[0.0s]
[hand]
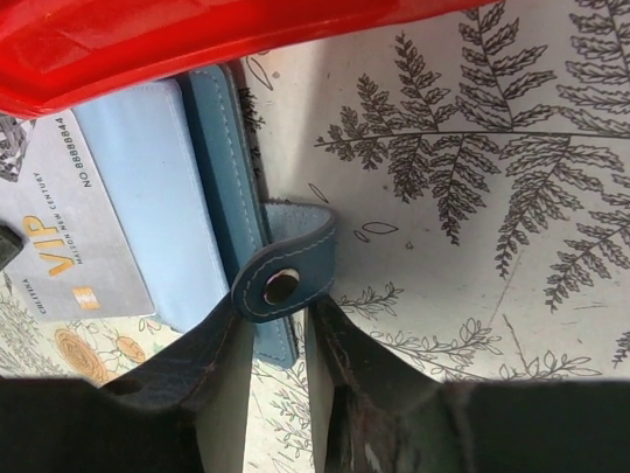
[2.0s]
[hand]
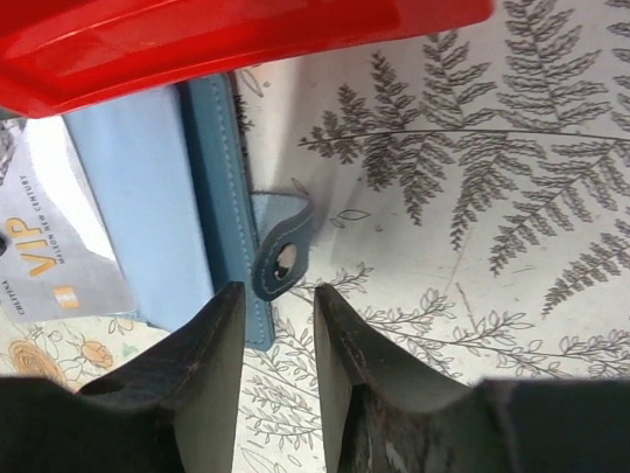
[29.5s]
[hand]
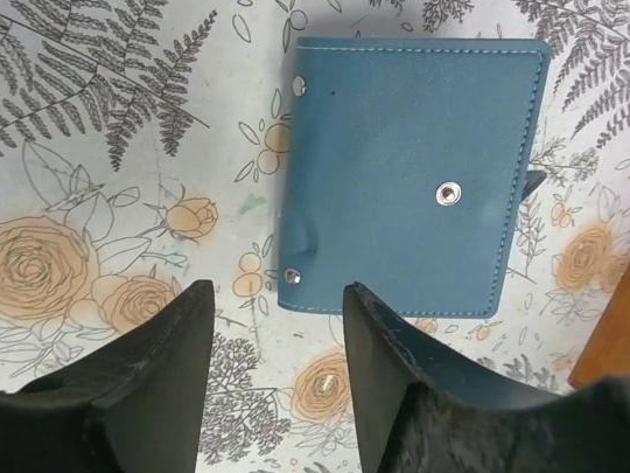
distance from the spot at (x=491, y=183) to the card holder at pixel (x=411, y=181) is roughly three centimetres
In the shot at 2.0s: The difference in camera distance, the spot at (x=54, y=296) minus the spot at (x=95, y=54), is nine centimetres.
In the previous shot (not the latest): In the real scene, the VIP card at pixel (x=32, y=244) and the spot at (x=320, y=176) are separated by twelve centimetres, point to point.
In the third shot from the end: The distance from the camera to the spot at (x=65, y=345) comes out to twenty-seven centimetres.
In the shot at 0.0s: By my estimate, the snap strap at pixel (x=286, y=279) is twelve centimetres from the camera.
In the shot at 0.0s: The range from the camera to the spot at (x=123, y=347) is twenty-four centimetres.
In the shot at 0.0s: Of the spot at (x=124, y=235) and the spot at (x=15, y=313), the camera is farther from the spot at (x=15, y=313).
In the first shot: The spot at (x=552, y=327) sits twelve centimetres from the camera.
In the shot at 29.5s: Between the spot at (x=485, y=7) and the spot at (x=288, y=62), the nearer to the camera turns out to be the spot at (x=288, y=62).
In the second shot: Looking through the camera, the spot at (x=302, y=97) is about fourteen centimetres away.
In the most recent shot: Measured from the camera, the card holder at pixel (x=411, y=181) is eighteen centimetres away.
